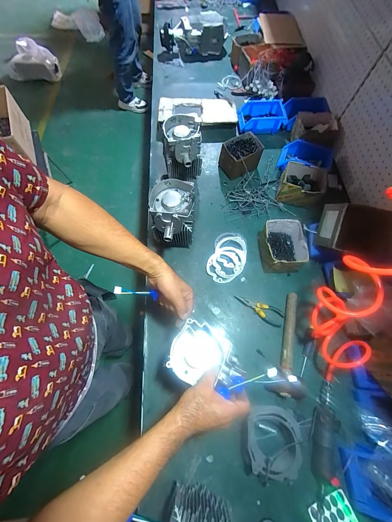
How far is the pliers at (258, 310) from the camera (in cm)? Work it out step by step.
Edges: (236, 295), (283, 319)
Actual span across the line of sight ≈ 15.7 cm
Apparent span = sqrt((283 - 236)^2 + (319 - 295)^2) = 53 px
Focal length ≈ 230 px
Distance from the camera = focal length * actual span / apparent span = 230 * 15.7 / 53 = 68.1 cm
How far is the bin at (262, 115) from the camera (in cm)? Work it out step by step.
Edges: (237, 117), (287, 117)
Actual span across the line of sight ≈ 21.8 cm
Apparent span = 287 - 237 = 50 px
Distance from the camera = focal length * actual span / apparent span = 230 * 21.8 / 50 = 100.3 cm
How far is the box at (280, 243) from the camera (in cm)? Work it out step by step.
Edges: (283, 219), (283, 273)
Actual span across the line of sight ≈ 17.6 cm
Apparent span = 273 - 219 = 54 px
Distance from the camera = focal length * actual span / apparent span = 230 * 17.6 / 54 = 75.0 cm
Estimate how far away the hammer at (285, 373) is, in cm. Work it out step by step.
Edges: (295, 293), (272, 392)
Actual span across the line of sight ≈ 29.0 cm
Apparent span = sqrt((295 - 272)^2 + (392 - 293)^2) = 102 px
Distance from the camera = focal length * actual span / apparent span = 230 * 29.0 / 102 = 65.4 cm
